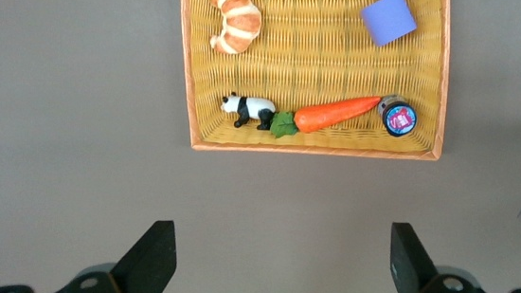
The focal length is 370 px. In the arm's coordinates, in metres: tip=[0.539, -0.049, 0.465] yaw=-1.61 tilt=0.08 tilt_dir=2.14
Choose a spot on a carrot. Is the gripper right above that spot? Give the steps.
Carrot: at (320, 116)
Where the gripper would land: (319, 105)
Gap right in the picture ≈ 0.003 m
Gap up in the picture ≈ -0.015 m
Picture right, in the arm's axes = (cos(yaw), sin(yaw)) = (cos(-1.61), sin(-1.61)) = (-0.039, -0.999)
Picture up, in the arm's axes = (-sin(yaw), cos(yaw)) = (0.999, -0.039)
Move = gap right · picture right + gap up · picture up = 0.003 · (-0.039, -0.999) + (-0.015) · (0.999, -0.039) = (-0.015, -0.002) m
New position = tip + move = (0.539, -0.049) + (-0.015, -0.002) = (0.524, -0.051) m
Length of the move = √((-0.015)² + (-0.002)²) = 0.015 m
Lined up (within 0.02 m)? 0.015 < 0.02, so yes
